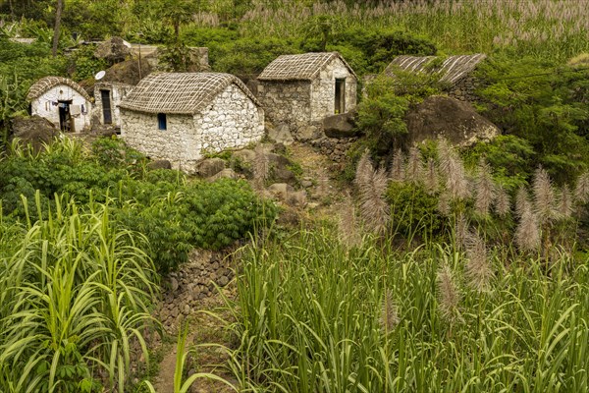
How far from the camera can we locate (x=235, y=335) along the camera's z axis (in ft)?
24.0

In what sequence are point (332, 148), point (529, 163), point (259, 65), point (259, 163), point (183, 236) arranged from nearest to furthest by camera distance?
point (259, 163) → point (183, 236) → point (529, 163) → point (332, 148) → point (259, 65)

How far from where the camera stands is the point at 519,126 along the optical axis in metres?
14.6

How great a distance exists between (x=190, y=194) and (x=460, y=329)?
6.47 metres

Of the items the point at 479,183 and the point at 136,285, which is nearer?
the point at 479,183

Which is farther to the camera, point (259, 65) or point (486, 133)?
point (259, 65)

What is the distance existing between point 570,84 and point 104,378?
43.2 ft

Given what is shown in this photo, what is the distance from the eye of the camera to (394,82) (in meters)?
16.2

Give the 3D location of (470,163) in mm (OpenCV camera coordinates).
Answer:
(4308, -804, 13539)

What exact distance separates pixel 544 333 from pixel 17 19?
42.4 metres

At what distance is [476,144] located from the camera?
14.1m

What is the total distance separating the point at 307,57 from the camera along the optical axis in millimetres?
19578

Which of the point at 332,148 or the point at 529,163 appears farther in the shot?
the point at 332,148

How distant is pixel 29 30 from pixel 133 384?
31.4 meters

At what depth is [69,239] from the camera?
6.63 metres

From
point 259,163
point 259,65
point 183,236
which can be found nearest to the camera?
point 259,163

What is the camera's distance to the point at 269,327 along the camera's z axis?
639 cm

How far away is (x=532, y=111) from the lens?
566 inches

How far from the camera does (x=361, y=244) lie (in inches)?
226

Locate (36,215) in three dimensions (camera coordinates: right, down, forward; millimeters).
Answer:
(-4399, 327, 9453)

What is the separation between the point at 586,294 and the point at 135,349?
5489 millimetres

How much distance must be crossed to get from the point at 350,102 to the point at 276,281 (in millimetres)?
15090

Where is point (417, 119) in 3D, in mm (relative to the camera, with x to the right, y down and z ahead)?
(3270, -2045, 14695)
